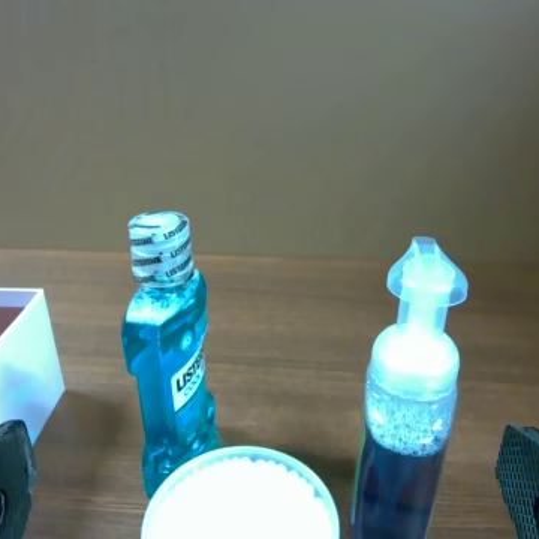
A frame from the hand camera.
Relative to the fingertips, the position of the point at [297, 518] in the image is lower.
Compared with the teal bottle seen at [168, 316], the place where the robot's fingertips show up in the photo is lower.
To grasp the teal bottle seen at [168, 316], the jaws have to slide left.
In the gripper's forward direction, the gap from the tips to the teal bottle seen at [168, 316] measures 5.6 in.
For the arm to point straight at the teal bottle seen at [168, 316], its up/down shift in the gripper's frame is 2.1 in down.
